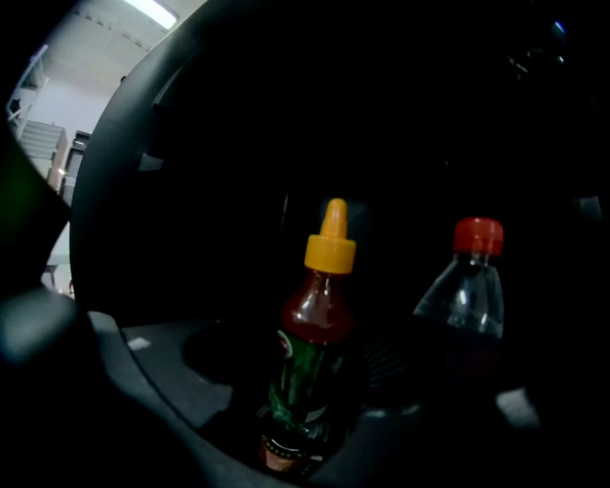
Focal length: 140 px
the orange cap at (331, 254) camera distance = 9.4 cm
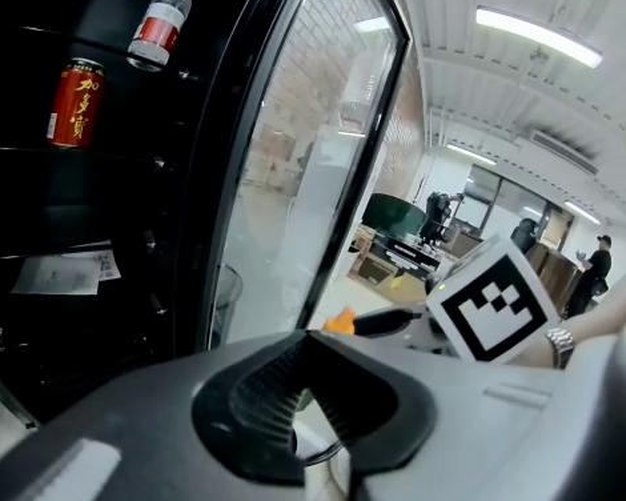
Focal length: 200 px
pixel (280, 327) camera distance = 60.9 cm
